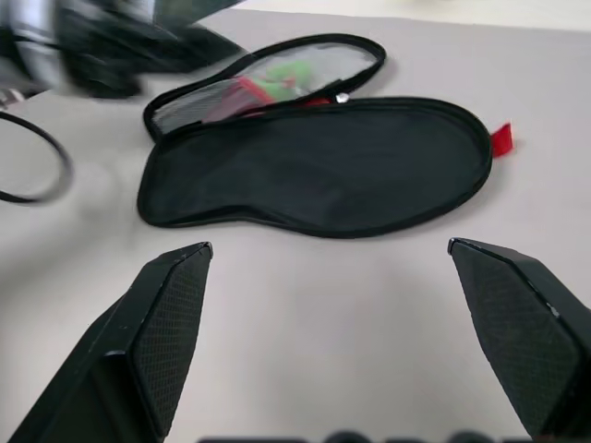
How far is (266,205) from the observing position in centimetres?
27.7

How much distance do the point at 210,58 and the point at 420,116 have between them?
184 millimetres

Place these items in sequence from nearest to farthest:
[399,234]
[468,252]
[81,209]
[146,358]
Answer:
[146,358] → [468,252] → [399,234] → [81,209]

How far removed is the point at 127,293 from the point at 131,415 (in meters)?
0.022

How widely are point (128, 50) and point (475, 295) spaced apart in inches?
9.77

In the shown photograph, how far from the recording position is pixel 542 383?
0.066 m

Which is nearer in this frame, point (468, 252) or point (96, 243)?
point (468, 252)

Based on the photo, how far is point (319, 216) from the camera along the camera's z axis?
0.258 m

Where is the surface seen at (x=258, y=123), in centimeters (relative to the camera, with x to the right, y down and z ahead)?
(-3.2, -9.7, 36.1)

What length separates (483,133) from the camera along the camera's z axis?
0.278 metres

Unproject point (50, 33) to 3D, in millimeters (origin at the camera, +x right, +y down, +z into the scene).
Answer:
(-152, -118, 227)

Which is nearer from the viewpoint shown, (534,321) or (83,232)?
(534,321)

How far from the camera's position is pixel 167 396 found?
7.1 centimetres

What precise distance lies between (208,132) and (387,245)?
217 millimetres

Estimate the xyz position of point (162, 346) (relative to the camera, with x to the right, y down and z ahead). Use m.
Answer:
(-0.024, 0.024, 0.069)

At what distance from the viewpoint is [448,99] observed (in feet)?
1.159

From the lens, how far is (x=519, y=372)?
0.072 metres

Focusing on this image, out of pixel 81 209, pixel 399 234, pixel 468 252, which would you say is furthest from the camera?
pixel 81 209

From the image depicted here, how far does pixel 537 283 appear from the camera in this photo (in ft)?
0.230

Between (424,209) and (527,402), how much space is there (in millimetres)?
187

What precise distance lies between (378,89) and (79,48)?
0.928 ft

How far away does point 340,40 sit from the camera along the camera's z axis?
1.613 feet
